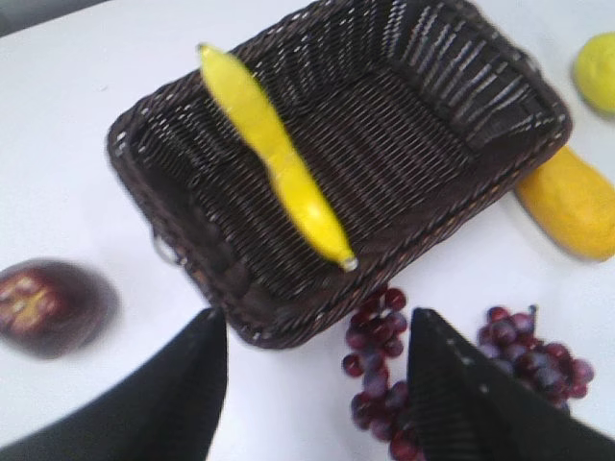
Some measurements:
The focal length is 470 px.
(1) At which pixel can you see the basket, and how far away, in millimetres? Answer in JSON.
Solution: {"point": [192, 259], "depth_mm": 291}
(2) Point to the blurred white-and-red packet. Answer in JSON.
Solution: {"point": null}
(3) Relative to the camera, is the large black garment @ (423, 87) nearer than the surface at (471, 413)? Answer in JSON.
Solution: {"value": null}
